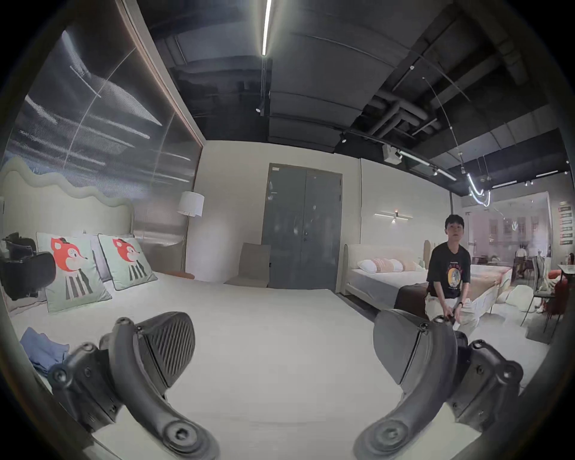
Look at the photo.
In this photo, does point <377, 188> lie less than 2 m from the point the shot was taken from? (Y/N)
N

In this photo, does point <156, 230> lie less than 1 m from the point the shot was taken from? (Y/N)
N

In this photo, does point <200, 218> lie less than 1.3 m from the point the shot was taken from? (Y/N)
N

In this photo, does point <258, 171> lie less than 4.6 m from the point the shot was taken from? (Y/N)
Y

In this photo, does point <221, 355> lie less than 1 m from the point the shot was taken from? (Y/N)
Y

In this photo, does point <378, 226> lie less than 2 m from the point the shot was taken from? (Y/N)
N

